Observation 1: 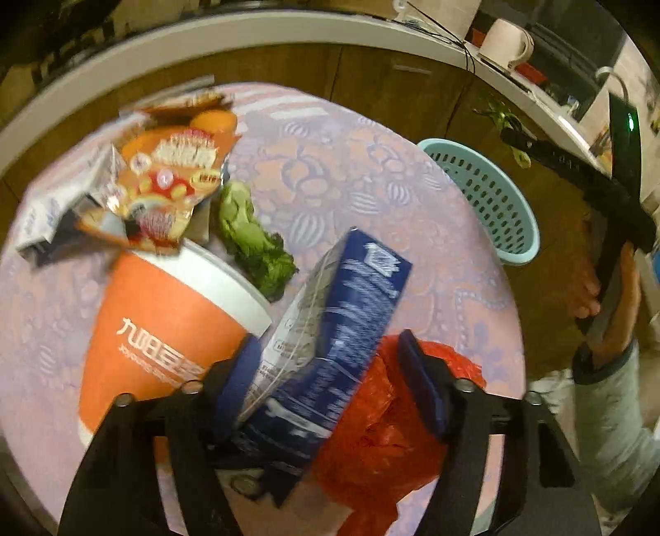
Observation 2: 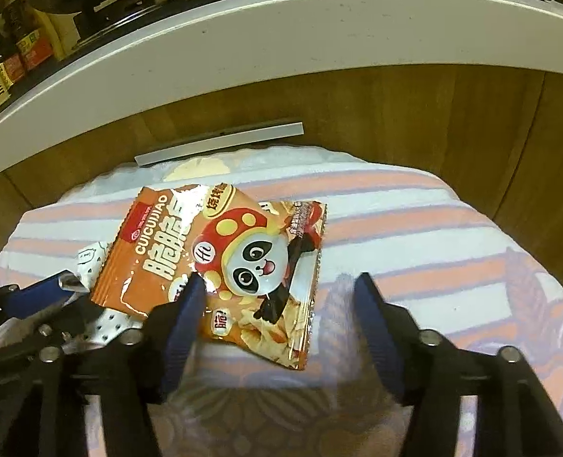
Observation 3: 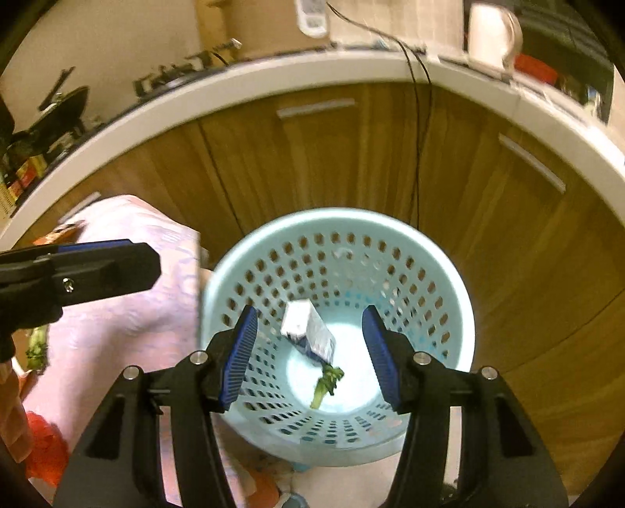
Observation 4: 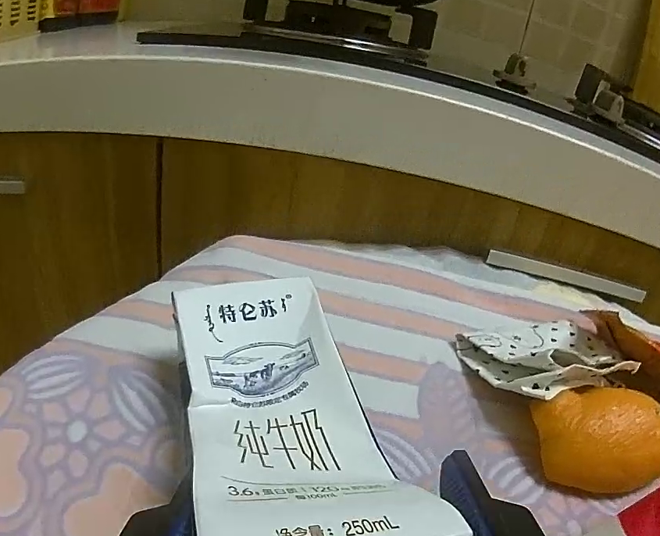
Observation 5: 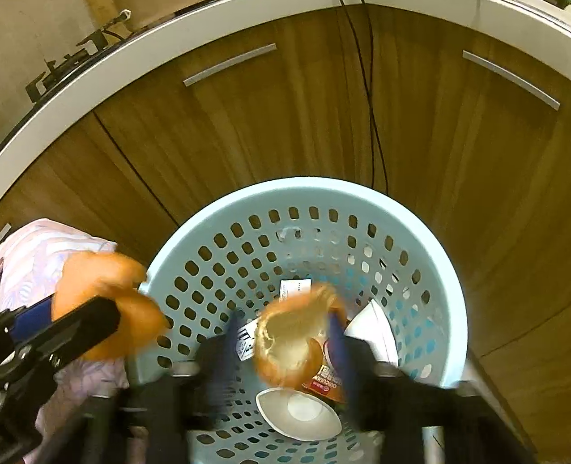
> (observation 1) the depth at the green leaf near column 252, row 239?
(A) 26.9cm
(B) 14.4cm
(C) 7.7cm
(B) 14.4cm
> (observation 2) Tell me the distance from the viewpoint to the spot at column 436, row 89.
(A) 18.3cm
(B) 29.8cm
(A) 18.3cm
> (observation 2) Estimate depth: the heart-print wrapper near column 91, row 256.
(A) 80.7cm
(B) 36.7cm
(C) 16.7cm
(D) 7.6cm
(C) 16.7cm
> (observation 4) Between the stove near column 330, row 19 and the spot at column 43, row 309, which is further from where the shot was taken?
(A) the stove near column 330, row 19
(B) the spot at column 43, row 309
(A) the stove near column 330, row 19
